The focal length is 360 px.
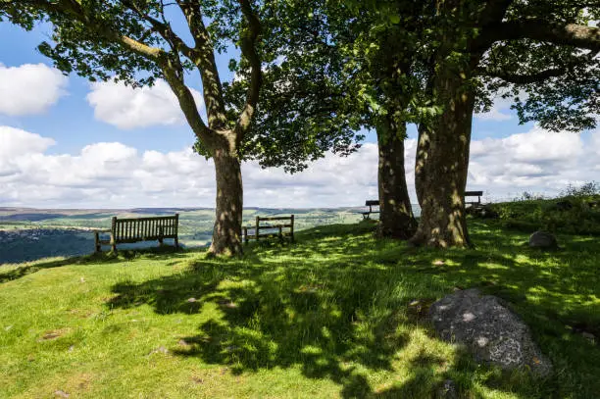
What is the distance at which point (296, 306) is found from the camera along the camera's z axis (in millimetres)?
7258

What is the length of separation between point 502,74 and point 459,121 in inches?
285

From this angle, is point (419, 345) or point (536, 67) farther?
point (536, 67)

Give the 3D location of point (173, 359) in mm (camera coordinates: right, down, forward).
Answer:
(-2024, 2547, 5801)

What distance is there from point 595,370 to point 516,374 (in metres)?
1.24

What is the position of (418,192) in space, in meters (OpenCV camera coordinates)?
(5.37, -0.31, 16.55)

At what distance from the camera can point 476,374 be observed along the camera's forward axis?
494 centimetres

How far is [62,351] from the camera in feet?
20.5

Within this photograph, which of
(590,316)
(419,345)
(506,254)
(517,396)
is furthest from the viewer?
(506,254)

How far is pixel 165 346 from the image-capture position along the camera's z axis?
6141mm

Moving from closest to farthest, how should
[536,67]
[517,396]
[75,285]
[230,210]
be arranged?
[517,396], [75,285], [230,210], [536,67]

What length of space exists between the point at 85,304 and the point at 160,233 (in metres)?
13.4

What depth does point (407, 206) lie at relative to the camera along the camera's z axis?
713 inches

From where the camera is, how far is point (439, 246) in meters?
12.5

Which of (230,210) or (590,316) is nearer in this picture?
(590,316)

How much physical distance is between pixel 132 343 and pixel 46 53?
15.1m

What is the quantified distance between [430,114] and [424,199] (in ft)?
14.8

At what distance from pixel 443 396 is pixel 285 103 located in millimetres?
17608

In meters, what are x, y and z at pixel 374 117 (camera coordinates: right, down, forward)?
(1.97, -2.19, 9.68)

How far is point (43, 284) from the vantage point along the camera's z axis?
986cm

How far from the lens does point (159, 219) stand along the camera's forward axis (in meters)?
20.5

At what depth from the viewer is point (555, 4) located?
1579 cm

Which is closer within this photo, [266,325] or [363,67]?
[266,325]
